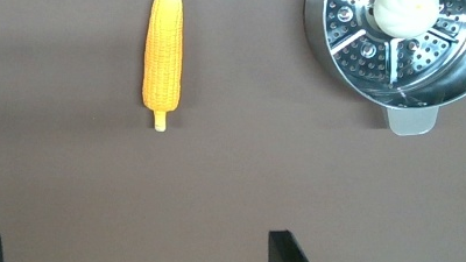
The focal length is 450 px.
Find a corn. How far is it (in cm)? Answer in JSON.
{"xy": [164, 69], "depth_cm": 58.1}
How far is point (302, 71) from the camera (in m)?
0.623
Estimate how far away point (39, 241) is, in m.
0.679
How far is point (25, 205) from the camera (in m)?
0.667
